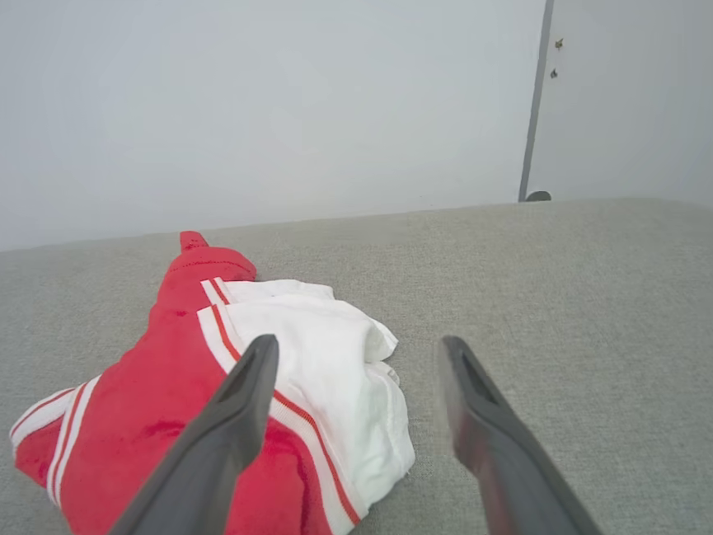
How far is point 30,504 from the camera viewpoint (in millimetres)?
217

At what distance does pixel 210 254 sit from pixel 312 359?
0.150m

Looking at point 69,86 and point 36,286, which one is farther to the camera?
point 69,86

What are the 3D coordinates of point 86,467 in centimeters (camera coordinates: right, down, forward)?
(-12.9, 9.6, 18.7)

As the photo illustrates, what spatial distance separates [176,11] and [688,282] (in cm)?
60.8

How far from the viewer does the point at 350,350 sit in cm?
20.5

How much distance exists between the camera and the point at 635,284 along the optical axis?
31.0 cm

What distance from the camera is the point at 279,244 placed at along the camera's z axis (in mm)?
406

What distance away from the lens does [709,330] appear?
268 mm

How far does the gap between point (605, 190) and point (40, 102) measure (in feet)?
2.957

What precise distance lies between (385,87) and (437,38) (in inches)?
3.41

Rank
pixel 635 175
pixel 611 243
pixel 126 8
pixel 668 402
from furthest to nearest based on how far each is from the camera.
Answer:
pixel 635 175
pixel 126 8
pixel 611 243
pixel 668 402

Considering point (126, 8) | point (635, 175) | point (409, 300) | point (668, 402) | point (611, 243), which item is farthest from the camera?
point (635, 175)

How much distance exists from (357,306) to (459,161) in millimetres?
383

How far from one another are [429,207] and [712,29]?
47.3 centimetres

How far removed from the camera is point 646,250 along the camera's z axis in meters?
0.349

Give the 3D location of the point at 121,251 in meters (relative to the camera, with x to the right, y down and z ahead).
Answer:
(-0.260, -0.017, 0.444)

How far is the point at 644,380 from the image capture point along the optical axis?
23.8cm

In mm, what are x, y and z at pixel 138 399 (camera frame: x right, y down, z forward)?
(-113, 68, 206)

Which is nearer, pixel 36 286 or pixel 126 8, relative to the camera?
pixel 36 286

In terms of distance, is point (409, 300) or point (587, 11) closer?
point (409, 300)

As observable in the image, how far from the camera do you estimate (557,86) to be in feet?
2.029

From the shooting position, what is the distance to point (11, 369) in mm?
301
